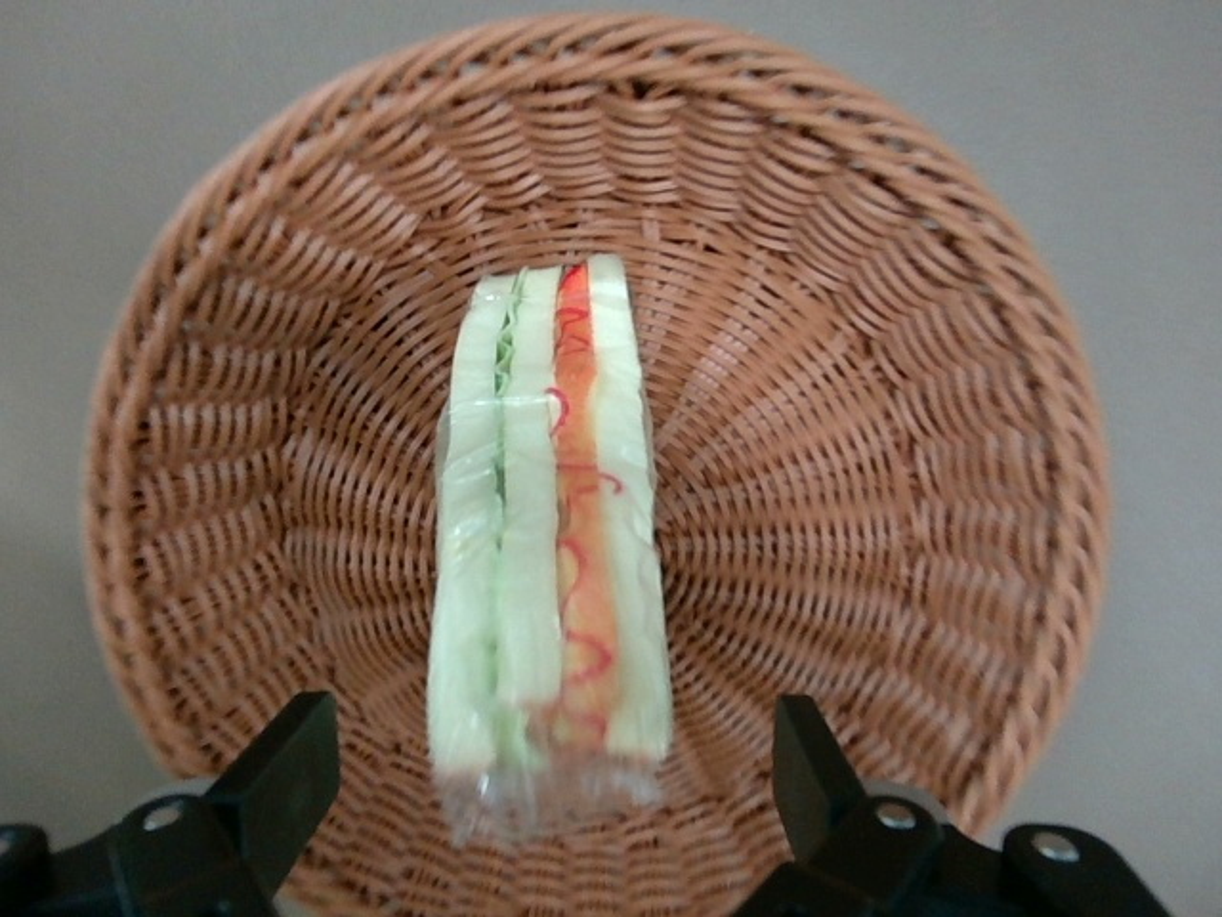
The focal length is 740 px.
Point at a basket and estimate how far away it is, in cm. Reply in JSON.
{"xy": [919, 383], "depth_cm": 23.2}
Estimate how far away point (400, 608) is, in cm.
26.1
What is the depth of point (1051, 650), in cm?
21.5
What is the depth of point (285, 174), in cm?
19.3
